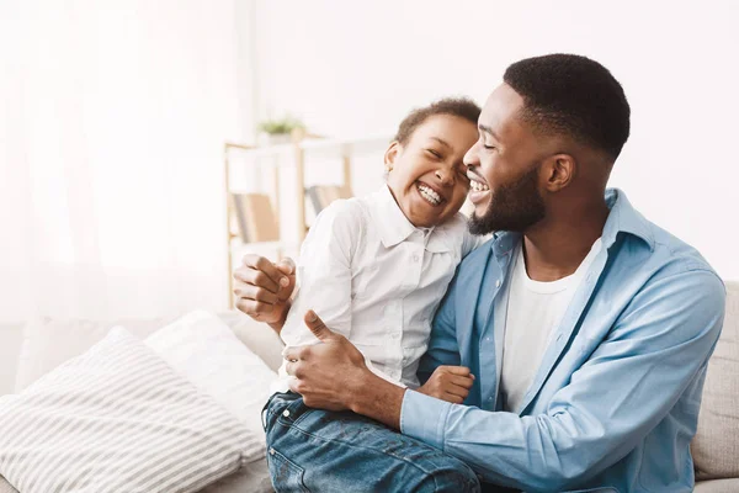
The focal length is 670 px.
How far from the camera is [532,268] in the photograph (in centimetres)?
138

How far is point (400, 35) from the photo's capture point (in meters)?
3.48

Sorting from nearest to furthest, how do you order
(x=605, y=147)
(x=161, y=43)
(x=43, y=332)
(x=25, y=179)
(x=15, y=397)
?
(x=605, y=147) < (x=15, y=397) < (x=43, y=332) < (x=25, y=179) < (x=161, y=43)

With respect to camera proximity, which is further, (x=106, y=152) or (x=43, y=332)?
(x=106, y=152)

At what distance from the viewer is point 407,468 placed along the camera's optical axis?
1.04 metres

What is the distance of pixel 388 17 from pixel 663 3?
142 cm

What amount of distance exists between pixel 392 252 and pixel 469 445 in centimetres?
43

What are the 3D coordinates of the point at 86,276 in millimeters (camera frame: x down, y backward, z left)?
(152, -3365, 1420)

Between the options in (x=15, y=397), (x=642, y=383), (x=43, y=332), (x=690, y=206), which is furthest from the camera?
(x=690, y=206)

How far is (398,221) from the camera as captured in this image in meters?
1.40

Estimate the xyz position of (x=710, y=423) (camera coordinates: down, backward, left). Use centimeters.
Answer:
(43, -163, -83)

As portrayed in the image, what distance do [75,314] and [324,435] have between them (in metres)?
2.59

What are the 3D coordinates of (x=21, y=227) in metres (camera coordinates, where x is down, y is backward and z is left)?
(-0.09, -3.13, 1.62)

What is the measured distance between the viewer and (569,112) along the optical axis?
123 cm

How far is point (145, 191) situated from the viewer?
359 cm

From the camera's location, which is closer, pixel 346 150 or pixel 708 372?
pixel 708 372

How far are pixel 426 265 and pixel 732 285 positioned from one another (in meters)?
0.93

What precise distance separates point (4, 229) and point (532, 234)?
267cm

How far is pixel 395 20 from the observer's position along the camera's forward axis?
3500 millimetres

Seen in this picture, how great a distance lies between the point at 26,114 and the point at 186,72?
95 cm

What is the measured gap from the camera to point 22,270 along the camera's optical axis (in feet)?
10.3

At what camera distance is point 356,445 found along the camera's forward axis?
1.10 metres

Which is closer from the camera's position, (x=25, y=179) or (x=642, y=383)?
(x=642, y=383)
